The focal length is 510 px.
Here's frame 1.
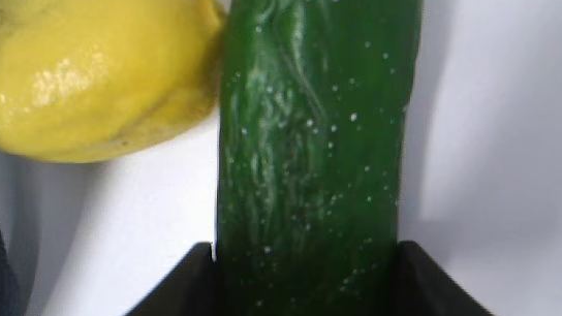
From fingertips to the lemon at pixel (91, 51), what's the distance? around 2.8 in
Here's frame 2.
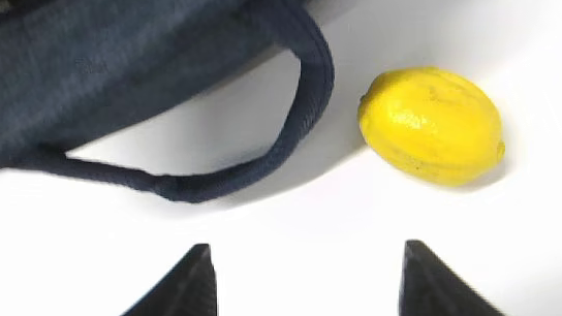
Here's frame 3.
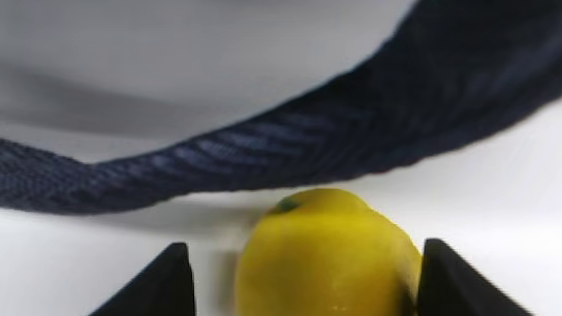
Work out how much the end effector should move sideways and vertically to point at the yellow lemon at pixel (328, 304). right 0.2 in and down 0.0 in
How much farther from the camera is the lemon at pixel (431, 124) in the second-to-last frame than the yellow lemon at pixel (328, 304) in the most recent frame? 5.5 in
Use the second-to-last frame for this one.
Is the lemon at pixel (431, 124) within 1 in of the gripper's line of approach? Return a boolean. false
